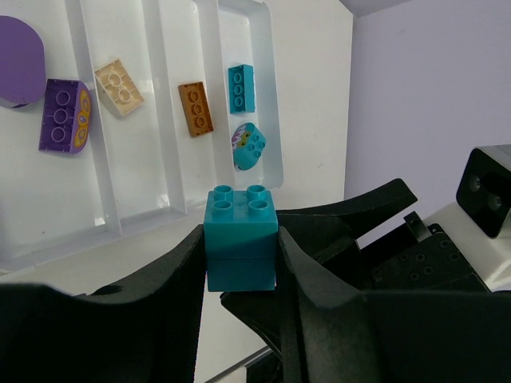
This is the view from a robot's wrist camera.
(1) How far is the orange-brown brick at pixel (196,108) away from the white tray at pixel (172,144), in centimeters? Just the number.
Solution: 6.1
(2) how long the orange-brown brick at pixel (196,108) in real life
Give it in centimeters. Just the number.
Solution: 6.5
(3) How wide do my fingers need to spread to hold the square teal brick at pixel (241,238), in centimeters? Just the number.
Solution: 3.1
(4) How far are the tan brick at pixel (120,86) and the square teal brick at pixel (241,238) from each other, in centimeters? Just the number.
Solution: 24.7
